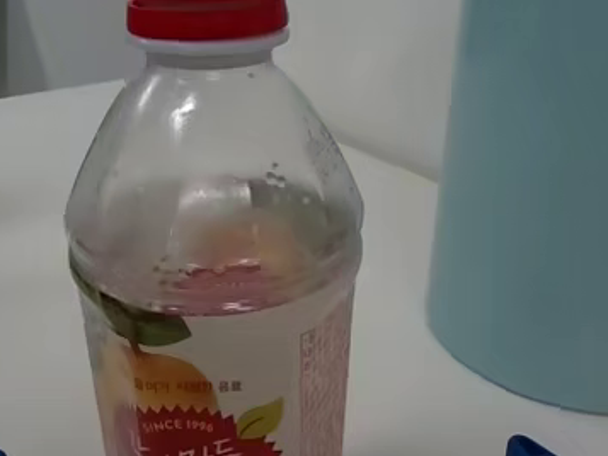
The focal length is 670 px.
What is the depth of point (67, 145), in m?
0.621
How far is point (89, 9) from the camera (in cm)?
106.5
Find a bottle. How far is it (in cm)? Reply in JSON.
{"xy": [218, 320], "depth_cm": 13.2}
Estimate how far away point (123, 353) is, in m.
0.141
